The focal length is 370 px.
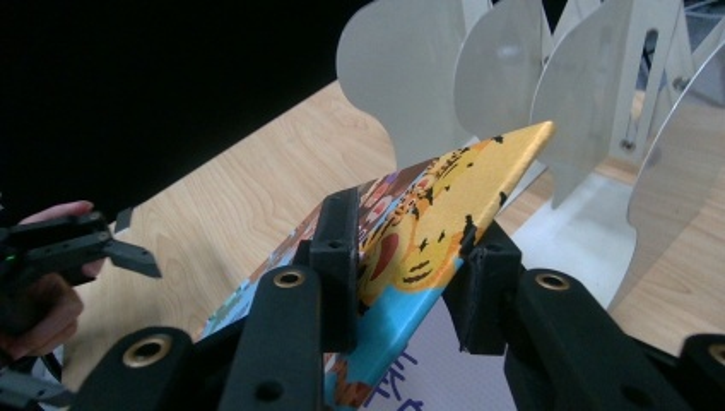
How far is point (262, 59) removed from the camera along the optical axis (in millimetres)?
1002

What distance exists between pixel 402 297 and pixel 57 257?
282mm

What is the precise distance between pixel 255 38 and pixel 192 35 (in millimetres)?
158

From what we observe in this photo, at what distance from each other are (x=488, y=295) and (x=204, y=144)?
1.044 meters

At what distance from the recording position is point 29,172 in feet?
2.684

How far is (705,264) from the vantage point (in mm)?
237

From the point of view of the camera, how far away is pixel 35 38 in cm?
73.0

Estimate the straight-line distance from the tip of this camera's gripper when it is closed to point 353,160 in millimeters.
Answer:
329

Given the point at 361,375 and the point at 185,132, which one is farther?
the point at 185,132

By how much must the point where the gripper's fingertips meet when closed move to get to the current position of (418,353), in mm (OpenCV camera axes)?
(30, 92, 141)

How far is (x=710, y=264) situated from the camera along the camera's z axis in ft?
0.775

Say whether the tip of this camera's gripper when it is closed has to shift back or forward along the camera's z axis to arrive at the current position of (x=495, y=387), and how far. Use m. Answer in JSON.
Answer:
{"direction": "forward", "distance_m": 0.114}

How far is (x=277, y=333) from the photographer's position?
2.29 inches

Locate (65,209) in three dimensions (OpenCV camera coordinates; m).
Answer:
(-0.231, 0.003, 0.288)

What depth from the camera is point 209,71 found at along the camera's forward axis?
3.059ft

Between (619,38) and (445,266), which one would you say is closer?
(445,266)

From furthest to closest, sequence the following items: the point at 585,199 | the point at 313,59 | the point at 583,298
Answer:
the point at 313,59 > the point at 585,199 > the point at 583,298

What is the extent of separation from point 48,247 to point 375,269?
0.273 meters

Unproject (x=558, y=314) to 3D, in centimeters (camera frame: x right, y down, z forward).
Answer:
(3.4, 1.8, 6.3)

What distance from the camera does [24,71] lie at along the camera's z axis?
741mm

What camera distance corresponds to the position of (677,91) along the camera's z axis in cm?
23.0

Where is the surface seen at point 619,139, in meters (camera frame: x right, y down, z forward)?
(0.199, -0.051, 0.283)

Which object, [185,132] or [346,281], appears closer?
[346,281]

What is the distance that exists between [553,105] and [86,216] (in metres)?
0.337

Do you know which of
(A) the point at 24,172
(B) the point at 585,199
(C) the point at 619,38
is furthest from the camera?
(A) the point at 24,172

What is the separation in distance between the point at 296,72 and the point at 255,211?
2.516 ft

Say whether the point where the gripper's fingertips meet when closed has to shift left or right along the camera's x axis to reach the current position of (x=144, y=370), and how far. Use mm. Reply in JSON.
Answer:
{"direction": "left", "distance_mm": 40}
